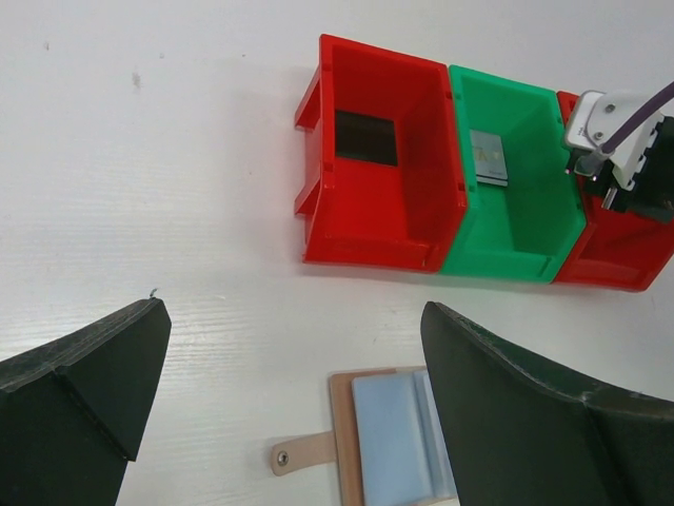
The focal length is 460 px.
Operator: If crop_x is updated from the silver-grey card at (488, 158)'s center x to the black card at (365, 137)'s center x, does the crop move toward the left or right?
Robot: Left
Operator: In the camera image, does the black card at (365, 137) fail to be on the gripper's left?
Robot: Yes
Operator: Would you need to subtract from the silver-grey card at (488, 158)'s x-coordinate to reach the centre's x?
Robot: Yes
